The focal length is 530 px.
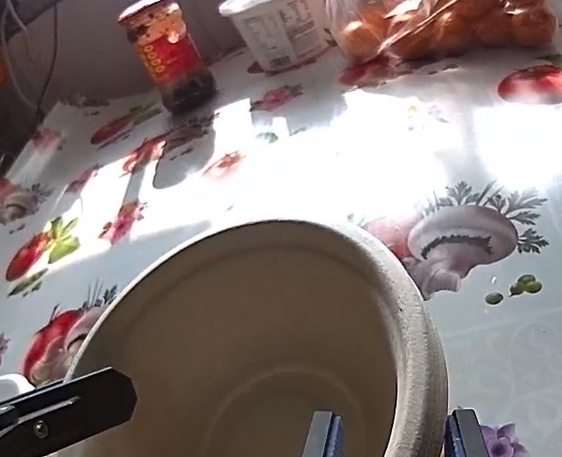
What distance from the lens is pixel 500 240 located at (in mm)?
239

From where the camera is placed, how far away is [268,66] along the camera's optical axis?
56.6 cm

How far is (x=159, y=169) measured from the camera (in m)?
0.490

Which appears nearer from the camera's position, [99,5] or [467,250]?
[467,250]

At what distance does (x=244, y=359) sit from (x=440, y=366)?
91 mm

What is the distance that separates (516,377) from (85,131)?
0.710 metres

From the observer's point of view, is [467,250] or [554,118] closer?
[467,250]

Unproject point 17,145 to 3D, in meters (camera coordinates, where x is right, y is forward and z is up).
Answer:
(-0.483, 0.864, 0.158)

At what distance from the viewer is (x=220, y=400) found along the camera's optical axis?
0.608 ft

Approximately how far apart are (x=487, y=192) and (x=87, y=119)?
661 mm

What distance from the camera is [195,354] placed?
0.616ft

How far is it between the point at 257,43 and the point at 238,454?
467mm

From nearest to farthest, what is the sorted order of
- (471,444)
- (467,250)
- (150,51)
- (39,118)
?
1. (471,444)
2. (467,250)
3. (150,51)
4. (39,118)

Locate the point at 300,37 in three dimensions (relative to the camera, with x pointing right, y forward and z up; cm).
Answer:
(1.4, 53.3, 20.2)

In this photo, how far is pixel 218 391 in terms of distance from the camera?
18.6 cm

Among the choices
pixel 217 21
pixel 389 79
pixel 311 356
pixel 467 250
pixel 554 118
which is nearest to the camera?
pixel 311 356

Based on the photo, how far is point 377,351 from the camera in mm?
148

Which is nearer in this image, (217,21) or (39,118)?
(217,21)

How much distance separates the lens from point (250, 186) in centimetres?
38.4

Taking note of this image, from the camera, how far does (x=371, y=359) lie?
0.152m

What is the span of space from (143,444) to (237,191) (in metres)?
0.241

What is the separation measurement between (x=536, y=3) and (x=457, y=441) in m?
0.391

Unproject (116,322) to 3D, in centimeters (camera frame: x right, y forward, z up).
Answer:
(-6.1, 18.3, -3.2)
